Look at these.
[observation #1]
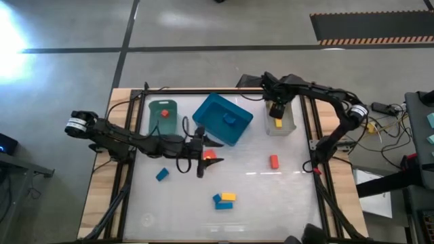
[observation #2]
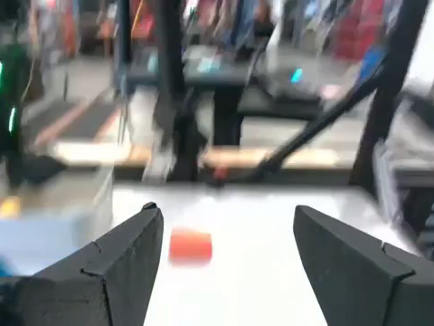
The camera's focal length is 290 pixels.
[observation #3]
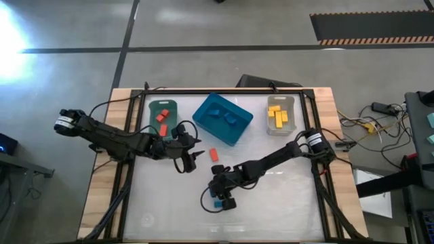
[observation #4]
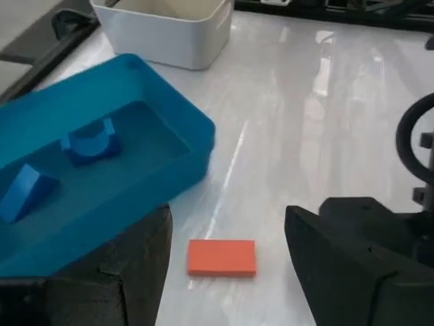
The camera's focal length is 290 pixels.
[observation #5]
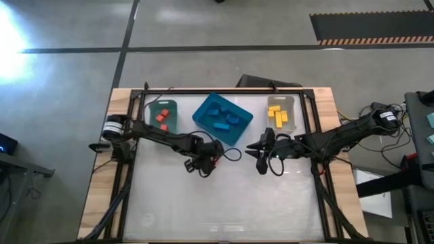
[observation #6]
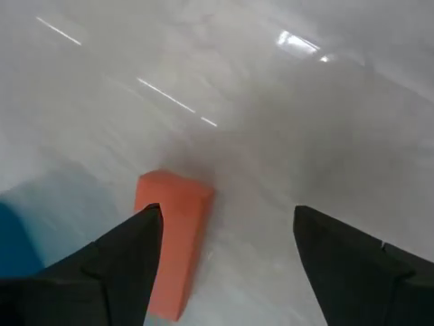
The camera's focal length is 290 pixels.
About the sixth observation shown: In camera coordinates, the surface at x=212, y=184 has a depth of 132 mm.
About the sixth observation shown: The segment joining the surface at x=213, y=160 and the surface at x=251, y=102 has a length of 30 mm.
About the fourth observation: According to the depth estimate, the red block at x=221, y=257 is 263 mm from the camera.
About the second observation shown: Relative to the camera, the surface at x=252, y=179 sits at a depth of 595 mm.
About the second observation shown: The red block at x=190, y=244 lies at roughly 405 mm from the camera.
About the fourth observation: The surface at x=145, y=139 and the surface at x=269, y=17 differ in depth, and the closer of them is the surface at x=145, y=139.
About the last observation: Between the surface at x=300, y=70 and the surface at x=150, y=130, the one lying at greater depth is the surface at x=150, y=130.
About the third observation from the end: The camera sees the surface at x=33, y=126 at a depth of 342 mm.
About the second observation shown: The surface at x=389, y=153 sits 555 mm from the camera.
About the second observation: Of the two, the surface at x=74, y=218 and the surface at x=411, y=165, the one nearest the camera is the surface at x=74, y=218.
